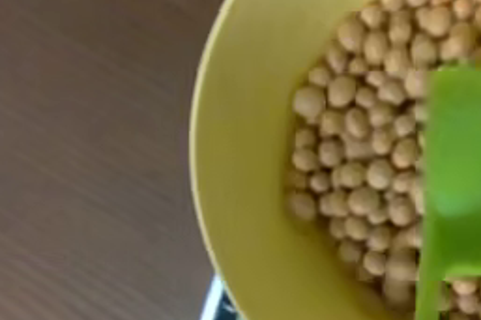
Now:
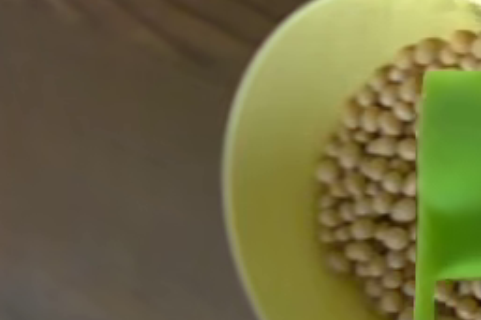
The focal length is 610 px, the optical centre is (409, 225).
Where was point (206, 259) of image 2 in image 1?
[25, 176]
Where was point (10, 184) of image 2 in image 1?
out of view
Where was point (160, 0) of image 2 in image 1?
out of view
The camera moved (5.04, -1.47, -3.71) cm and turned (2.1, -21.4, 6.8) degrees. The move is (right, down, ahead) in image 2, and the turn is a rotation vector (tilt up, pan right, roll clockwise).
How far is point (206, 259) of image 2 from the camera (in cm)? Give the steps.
Same point in image 1: (25, 176)
Lens distortion: small
Corrected for the turn = (25, 176) rotated by (-2.1, 21.4, -6.8) degrees = (291, 231)
Disparity in x = 291 - 206 = 85 px
Pixels from centre = 291 - 409 = -118 px
Depth = (focal length * move right - pixels from centre * move ahead) / disparity = (610 * 5.04 - (-118) * (-3.71)) / 85 = (3074.4 - 437.78) / 85 = 2636.62 / 85 = 31.0 cm
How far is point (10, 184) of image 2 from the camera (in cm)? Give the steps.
Same point in image 1: out of view, so can't triangulate
Depth by eye ≈ 41.3 cm
